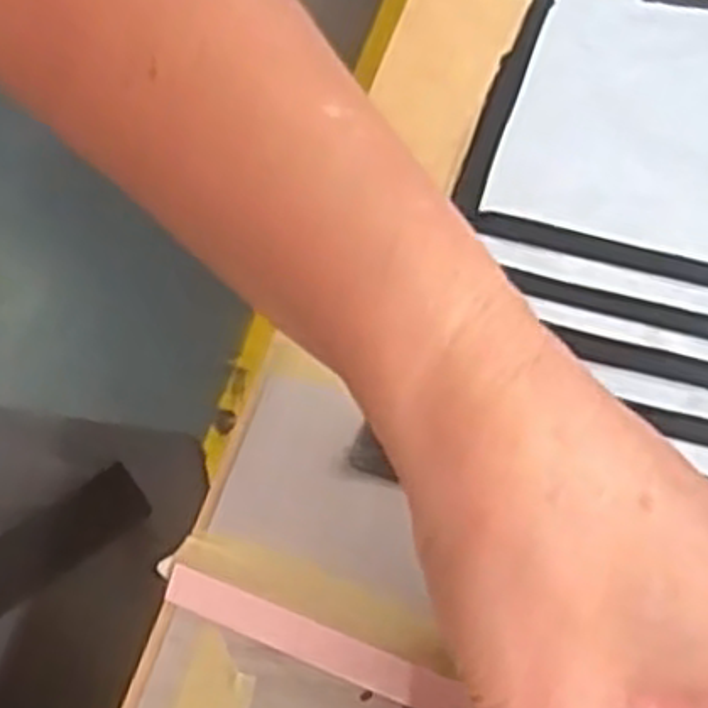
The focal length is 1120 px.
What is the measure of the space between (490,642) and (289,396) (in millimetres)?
136

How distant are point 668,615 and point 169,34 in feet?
0.488

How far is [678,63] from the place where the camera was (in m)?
0.390

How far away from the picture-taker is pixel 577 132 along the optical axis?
38.3 cm

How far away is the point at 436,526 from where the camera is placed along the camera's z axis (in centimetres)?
20.8

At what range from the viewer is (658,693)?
21.4 centimetres

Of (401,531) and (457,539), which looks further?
(401,531)

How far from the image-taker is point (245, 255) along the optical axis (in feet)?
0.783

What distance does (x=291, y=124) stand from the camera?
0.222 m

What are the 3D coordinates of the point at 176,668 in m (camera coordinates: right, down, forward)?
(-0.045, 0.081, 0.294)

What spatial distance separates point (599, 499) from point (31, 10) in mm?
161

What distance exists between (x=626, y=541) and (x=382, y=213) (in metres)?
0.077

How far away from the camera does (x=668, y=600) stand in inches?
7.99

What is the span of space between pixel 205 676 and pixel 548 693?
0.115m

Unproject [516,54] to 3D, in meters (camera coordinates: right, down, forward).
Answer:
(0.059, -0.108, 0.403)

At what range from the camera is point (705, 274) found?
341 millimetres

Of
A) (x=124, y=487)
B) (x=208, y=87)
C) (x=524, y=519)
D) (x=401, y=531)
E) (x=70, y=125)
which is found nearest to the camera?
(x=524, y=519)

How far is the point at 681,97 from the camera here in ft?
1.254

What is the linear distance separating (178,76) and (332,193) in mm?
41

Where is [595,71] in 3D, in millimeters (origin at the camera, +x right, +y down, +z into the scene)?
(87, -101, 396)

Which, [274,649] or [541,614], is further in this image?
[274,649]

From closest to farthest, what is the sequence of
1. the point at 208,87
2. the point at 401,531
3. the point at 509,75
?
the point at 208,87 < the point at 401,531 < the point at 509,75

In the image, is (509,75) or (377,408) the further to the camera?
(509,75)
